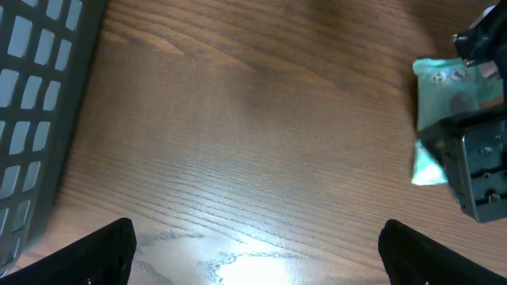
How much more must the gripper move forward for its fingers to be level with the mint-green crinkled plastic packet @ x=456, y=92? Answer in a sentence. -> The fingertips would draw level with the mint-green crinkled plastic packet @ x=456, y=92 after a forward move of 17 cm.
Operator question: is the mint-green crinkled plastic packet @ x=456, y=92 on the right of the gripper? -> Yes.
